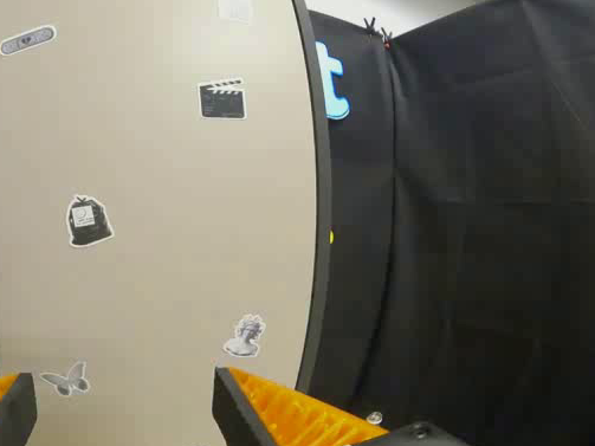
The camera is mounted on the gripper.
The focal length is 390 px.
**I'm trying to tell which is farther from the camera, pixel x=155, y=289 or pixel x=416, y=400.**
pixel x=416, y=400

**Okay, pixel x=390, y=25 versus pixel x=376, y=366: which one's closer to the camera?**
pixel x=376, y=366

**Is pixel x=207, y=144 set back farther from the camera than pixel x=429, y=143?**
no

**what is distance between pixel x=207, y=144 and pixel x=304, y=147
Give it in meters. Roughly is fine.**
roughly 0.10m

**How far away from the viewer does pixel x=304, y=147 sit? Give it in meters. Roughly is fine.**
roughly 0.38m

